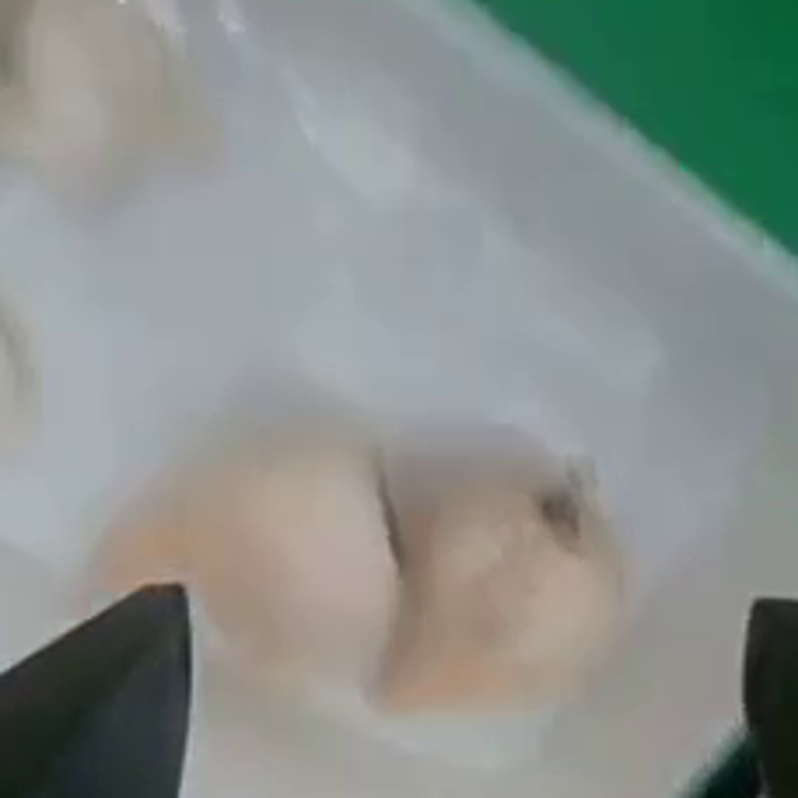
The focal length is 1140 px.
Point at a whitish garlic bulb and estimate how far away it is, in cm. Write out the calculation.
Pixel: (505, 544)
Edge pixels: (498, 470), (498, 705)
Size in the image = 705 - 470 = 235 px
Actual size ~ 4.7 cm
Depth = focal length * actual size / size in the image = 1140 * 4.7 / 235 = 22.8 cm
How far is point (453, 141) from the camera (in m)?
0.218
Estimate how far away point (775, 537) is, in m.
0.226
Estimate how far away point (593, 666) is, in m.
0.238
